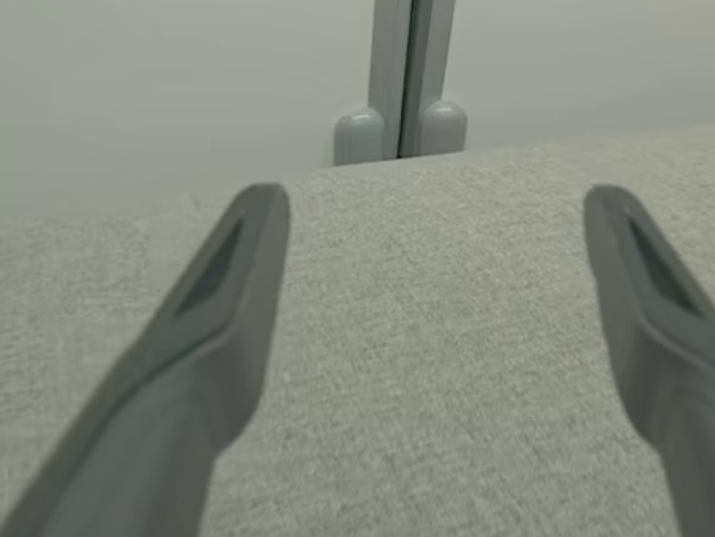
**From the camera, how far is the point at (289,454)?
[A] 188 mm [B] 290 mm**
A

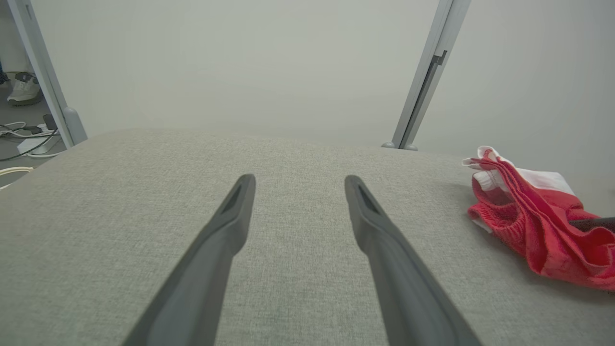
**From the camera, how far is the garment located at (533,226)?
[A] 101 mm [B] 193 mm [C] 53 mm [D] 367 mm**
B

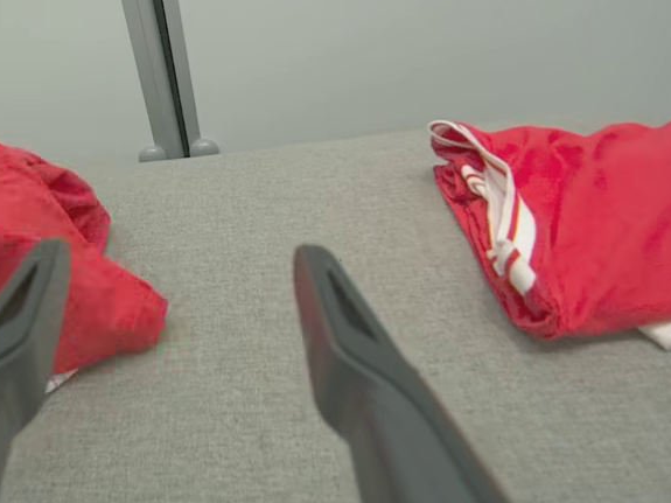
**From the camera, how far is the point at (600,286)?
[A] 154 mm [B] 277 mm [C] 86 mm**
B

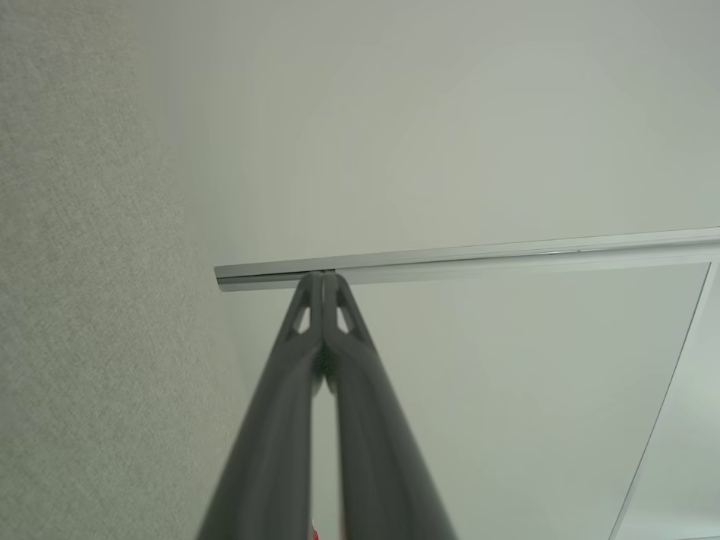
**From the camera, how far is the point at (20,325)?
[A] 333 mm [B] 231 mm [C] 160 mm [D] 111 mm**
C

